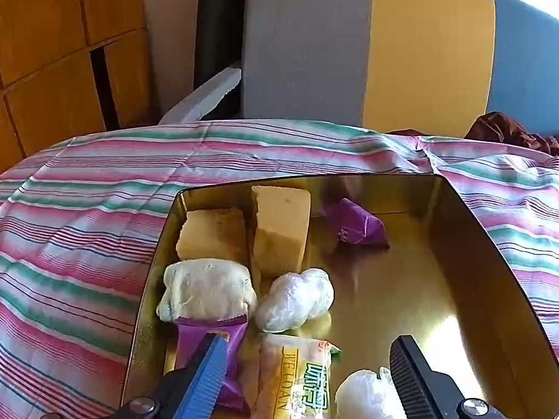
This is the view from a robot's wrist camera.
Work out how long the purple packet at (356, 226) is. That's around 7.3 centimetres.
Looking at the picture, what's the actual width of the purple packet at (356, 226)? Somewhere near 3.4 centimetres.
From where this photo was taken, how far away is the purple packet at (356, 226)? Looks like 29.1 centimetres.
Please tell me the depth of the gold tray at (443, 287) as seen from the camera. Estimated at 28.9 centimetres.
